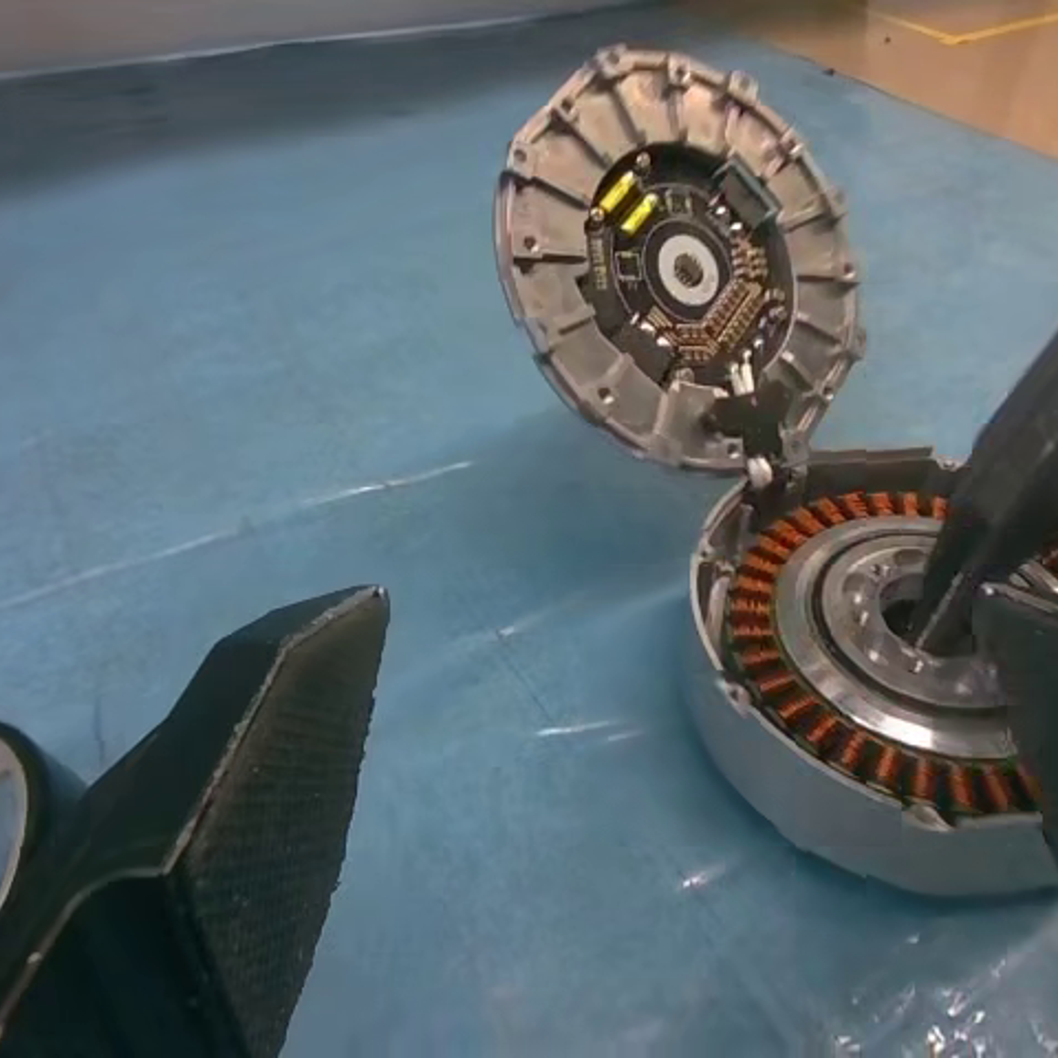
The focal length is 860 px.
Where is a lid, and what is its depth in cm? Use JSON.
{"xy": [679, 274], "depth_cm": 18.4}
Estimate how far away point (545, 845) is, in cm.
15.6
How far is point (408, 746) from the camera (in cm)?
17.1
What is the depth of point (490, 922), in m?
0.15
